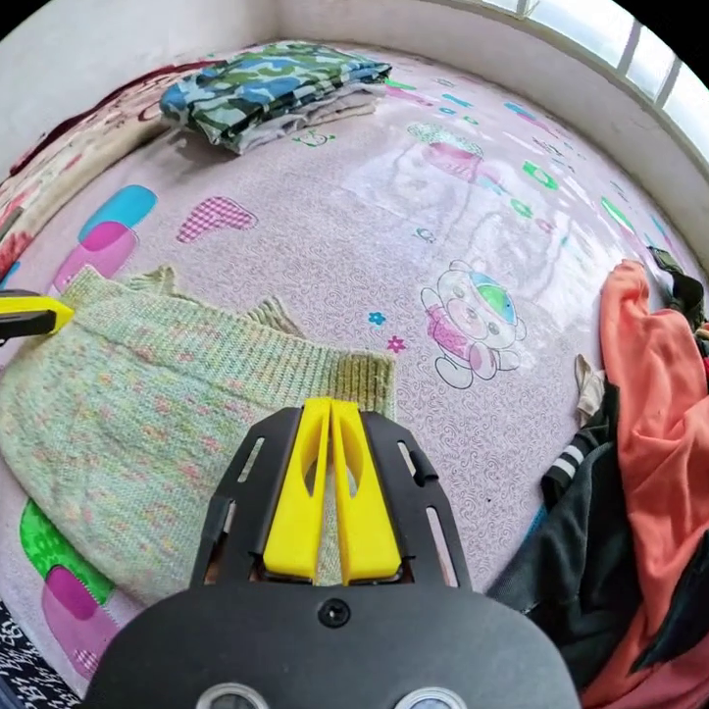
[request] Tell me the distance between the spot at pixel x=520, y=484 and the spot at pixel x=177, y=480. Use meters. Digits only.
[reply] 0.333
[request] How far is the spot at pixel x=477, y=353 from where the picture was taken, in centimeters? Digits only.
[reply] 30.3
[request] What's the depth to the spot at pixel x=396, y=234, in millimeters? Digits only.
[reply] 358
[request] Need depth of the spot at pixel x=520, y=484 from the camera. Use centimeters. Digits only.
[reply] 24.9
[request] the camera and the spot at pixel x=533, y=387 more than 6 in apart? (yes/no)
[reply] yes
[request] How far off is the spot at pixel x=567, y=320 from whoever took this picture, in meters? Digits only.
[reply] 0.349
